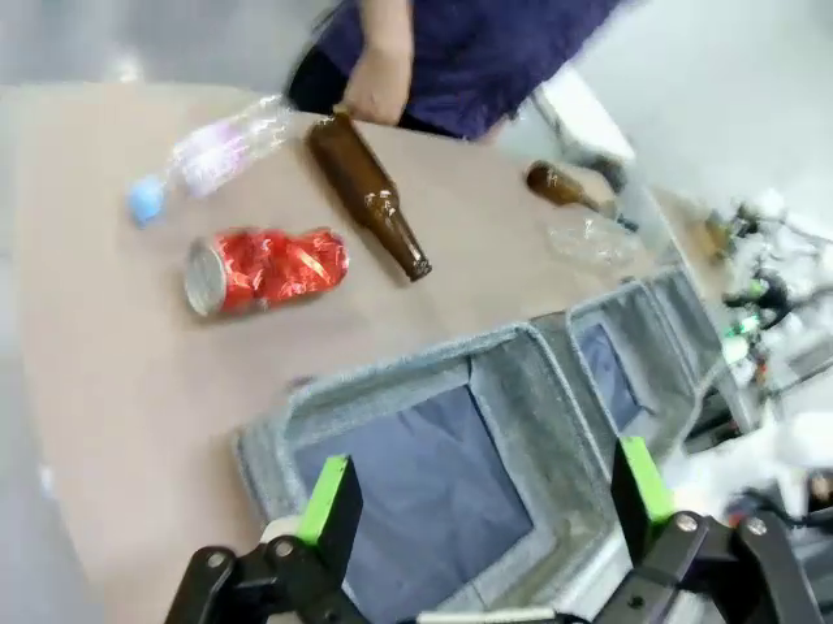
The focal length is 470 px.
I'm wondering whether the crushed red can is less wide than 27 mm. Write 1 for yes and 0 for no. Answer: 0
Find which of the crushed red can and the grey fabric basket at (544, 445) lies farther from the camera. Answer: The grey fabric basket
